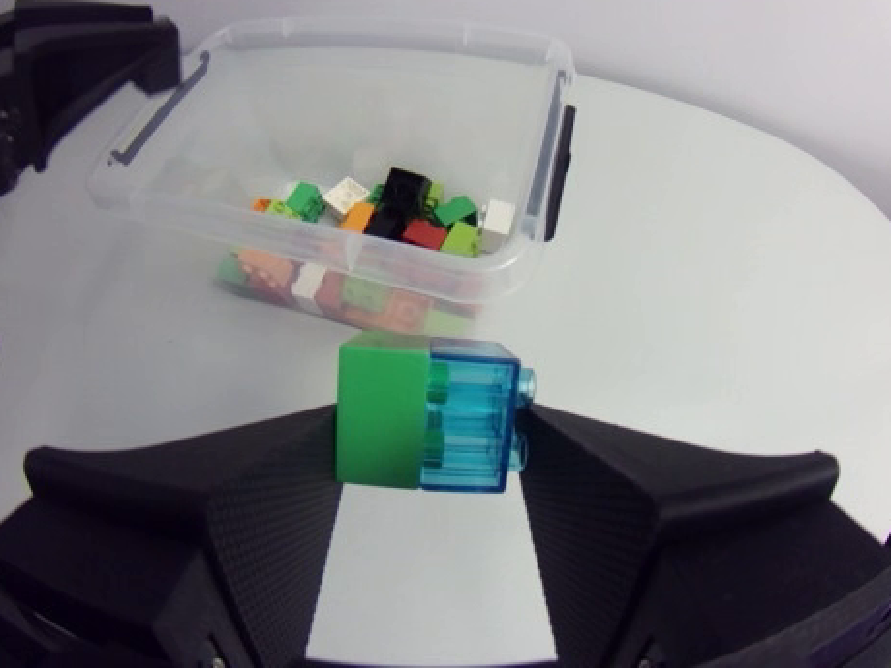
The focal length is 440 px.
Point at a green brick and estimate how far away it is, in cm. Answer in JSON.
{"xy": [384, 359], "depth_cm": 11.0}
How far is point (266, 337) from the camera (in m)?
0.351
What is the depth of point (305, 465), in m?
0.086
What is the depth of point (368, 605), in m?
0.252
